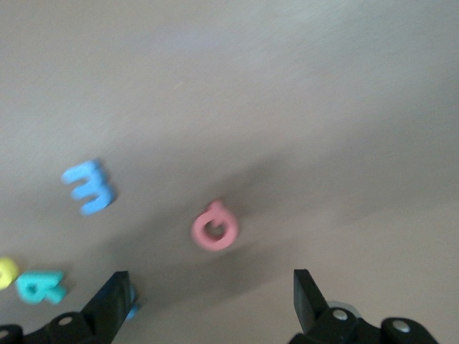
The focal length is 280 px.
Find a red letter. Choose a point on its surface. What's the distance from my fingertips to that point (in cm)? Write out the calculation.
Where the fingertips would meet: at (212, 274), depth ≈ 16.4 cm
Red letter: at (214, 226), depth ≈ 21.6 cm
Forward = object depth - fingertip depth = 21.6 - 16.4 = 5.2 cm
Right of the fingertips ≈ -0.2 cm
Down from the fingertips ≈ -1.8 cm
Straight-line distance = √(forward² + right² + down²) = √(5.2² + (-0.2)² + (-1.8)²) = 5.5 cm
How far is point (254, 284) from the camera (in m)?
0.232
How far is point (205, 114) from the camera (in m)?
0.195
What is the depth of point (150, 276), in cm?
23.3
